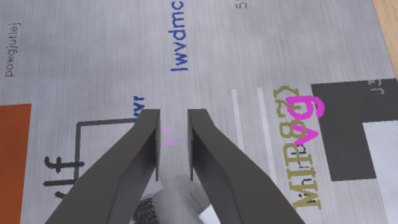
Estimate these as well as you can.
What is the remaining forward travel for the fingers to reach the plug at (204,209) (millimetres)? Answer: Approximately 36 millimetres
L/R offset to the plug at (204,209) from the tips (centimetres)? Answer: Right by 2.0 centimetres
